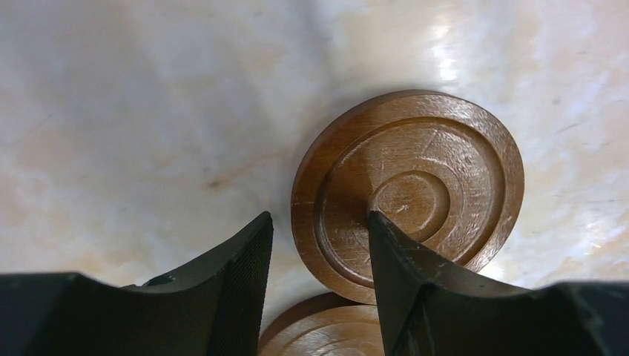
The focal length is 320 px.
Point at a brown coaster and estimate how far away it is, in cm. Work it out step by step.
Position in the image: (415, 159)
Edge pixels: (292, 226), (519, 154)
Span in the image = √((519 − 292)² + (226 − 154)²) = 238 px
Physical span ≈ 10.9 cm
Depth = focal length × physical span ÷ span in the image = 320 × 10.9 ÷ 238 = 14.7 cm
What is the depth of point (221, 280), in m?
0.073
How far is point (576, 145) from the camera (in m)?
0.156
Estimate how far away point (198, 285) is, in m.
0.065
